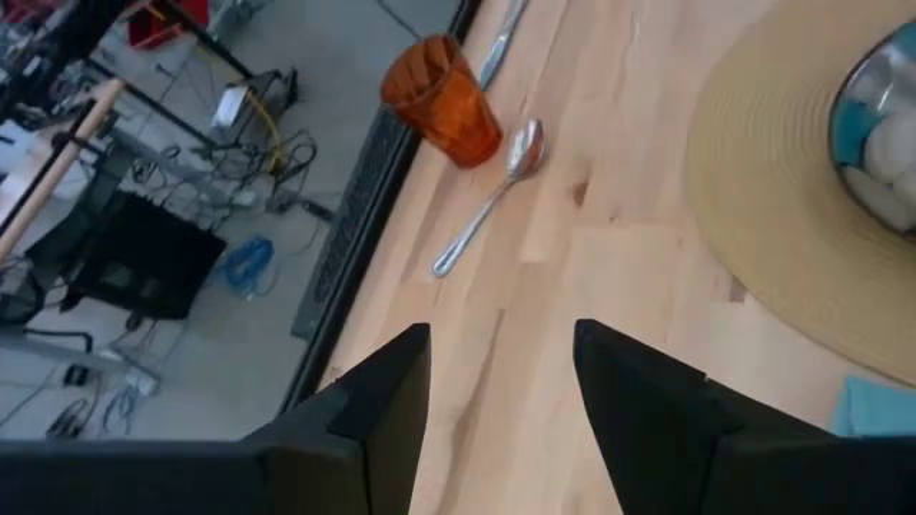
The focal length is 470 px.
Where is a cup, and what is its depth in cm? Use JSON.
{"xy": [434, 97], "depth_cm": 42.6}
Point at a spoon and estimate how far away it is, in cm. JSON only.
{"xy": [525, 152], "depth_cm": 44.6}
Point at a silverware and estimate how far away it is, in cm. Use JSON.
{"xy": [497, 50], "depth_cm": 56.6}
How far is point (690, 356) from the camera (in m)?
0.308
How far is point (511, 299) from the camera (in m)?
0.402
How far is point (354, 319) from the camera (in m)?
0.492
